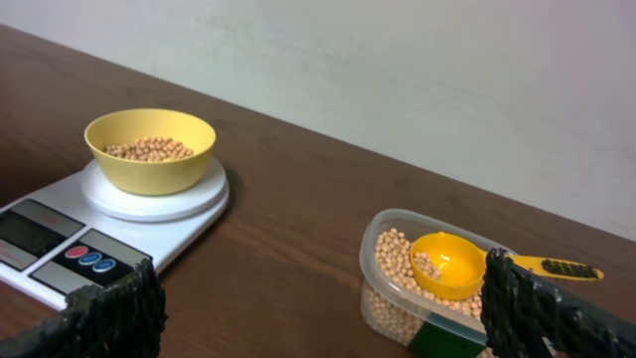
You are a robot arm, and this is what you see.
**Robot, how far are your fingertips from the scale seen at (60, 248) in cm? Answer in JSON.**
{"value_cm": 26.9}

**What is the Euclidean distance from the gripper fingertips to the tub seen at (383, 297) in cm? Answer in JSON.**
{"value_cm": 17.9}

